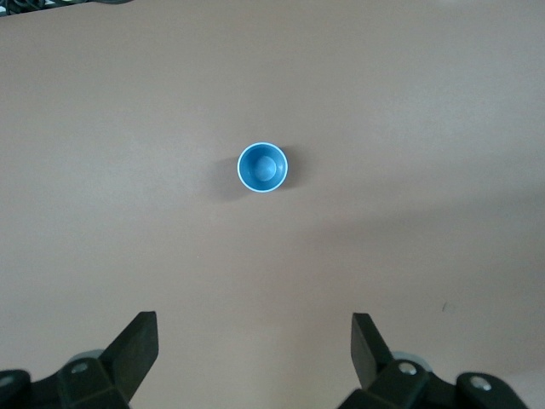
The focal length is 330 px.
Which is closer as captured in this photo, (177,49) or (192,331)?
(177,49)

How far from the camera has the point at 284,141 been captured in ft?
2.013

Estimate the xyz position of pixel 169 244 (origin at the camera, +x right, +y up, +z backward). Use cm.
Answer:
(-20.0, -6.8, -62.7)

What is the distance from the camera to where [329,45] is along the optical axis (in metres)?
0.598

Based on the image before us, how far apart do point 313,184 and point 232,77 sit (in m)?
0.245

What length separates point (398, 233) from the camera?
2.090 ft

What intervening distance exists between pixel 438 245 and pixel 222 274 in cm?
42.5

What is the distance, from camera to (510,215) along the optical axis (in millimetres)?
638

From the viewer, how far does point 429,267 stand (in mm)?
645

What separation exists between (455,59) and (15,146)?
82.6 cm

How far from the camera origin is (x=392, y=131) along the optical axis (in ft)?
2.024

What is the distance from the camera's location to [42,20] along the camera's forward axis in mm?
580

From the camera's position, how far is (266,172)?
590 mm

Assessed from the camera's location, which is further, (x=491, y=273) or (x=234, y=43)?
(x=491, y=273)

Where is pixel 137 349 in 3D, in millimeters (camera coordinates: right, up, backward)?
(-54, -56, -129)

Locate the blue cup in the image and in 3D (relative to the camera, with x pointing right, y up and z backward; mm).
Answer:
[261,167], at (-24, 73, -590)

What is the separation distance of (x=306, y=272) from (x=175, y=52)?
0.473 m

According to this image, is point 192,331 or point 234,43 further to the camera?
point 192,331
